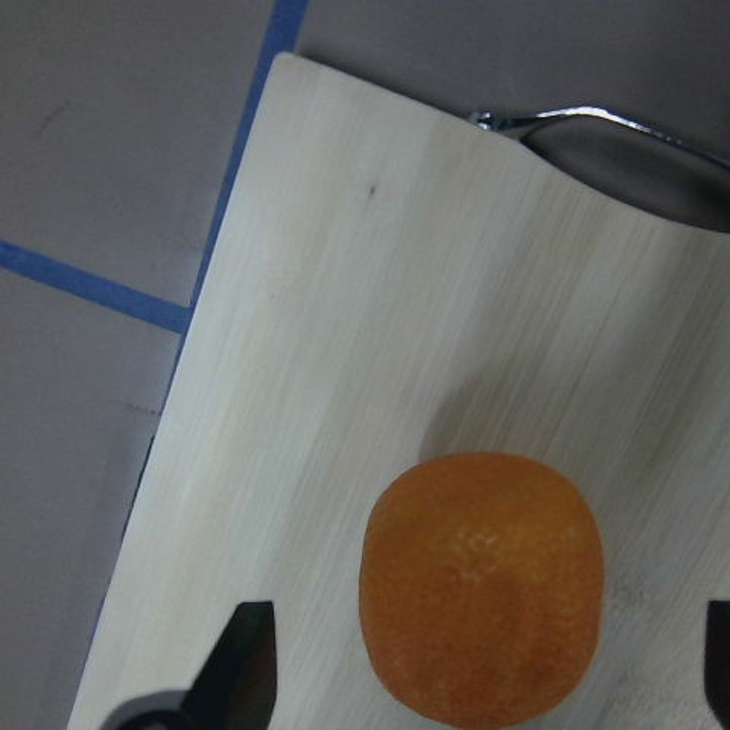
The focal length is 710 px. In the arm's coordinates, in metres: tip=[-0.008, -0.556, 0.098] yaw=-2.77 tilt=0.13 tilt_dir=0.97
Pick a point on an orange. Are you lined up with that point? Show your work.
Orange: at (484, 584)
Where the gripper would land: (487, 583)
Error right in the picture ≈ 0.000 m
Error up in the picture ≈ -0.001 m
Picture right, in the arm's axes = (cos(yaw), sin(yaw)) = (cos(-2.77), sin(-2.77)) = (-0.932, -0.363)
Picture up, in the arm's axes = (-sin(yaw), cos(yaw)) = (0.363, -0.932)
Move = error right * picture right + error up * picture up = 0.000 * (-0.932, -0.363) + (-0.001) * (0.363, -0.932) = (0.000, 0.001) m
Target = tip + move = (-0.008, -0.556) + (0.000, 0.001) = (-0.008, -0.555) m
Distance to move = sqrt(0.000^2 + 0.001^2) = 0.001 m
Lined up (within 0.02 m)? 0.001 < 0.02, so yes
